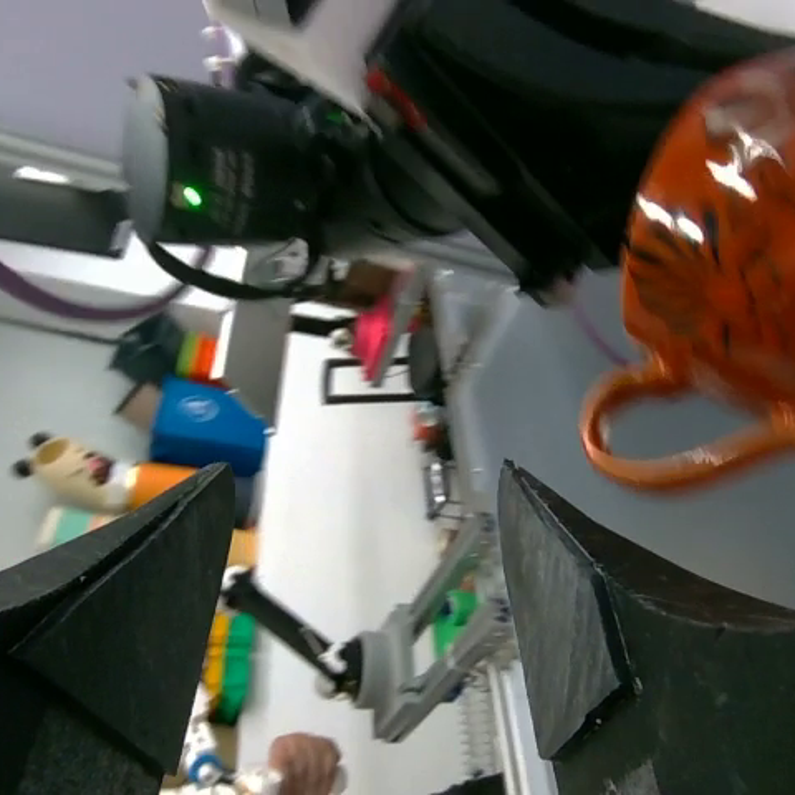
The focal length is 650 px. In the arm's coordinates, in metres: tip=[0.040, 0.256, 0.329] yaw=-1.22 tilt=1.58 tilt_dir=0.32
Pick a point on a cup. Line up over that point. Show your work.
Cup: at (764, 249)
Where the gripper would land: right of the picture
Offset right in the picture: about 0.072 m (measured parallel to the ground, though from here the point appears left of the landing spot)
Offset up in the picture: about 0.013 m
Picture right, in the arm's axes = (cos(yaw), sin(yaw)) = (cos(-1.22), sin(-1.22)) = (0.344, -0.939)
Picture up, in the arm's axes = (-sin(yaw), cos(yaw)) = (0.939, 0.344)
Move = offset right * picture right + offset up * picture up = 0.072 * (0.344, -0.939) + 0.013 * (0.939, 0.344) = (0.037, -0.063) m
New position = tip + move = (0.040, 0.256) + (0.037, -0.063) = (0.077, 0.193) m
Length of the move = sqrt(0.037^2 + (-0.063)^2) = 0.073 m
Lined up before the move (within 0.02 m)? 0.073 >= 0.02, so no
